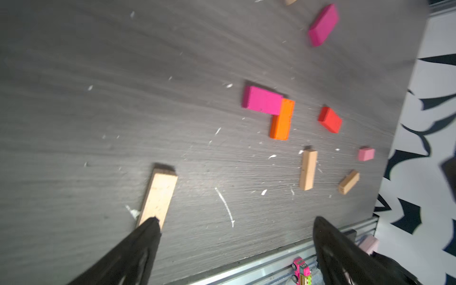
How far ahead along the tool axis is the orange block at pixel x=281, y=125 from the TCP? 16.7 cm
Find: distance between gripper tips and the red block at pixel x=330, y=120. 30.6 cm
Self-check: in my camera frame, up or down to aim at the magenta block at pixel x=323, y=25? Up
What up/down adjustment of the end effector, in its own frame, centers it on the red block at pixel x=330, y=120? Down: 2.7 cm
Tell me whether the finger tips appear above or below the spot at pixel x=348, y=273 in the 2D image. Above
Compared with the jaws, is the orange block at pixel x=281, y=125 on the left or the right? Right
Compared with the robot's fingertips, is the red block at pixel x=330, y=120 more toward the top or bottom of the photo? Top
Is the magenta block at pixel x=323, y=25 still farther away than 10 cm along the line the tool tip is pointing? Yes
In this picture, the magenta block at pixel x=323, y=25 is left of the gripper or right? Right
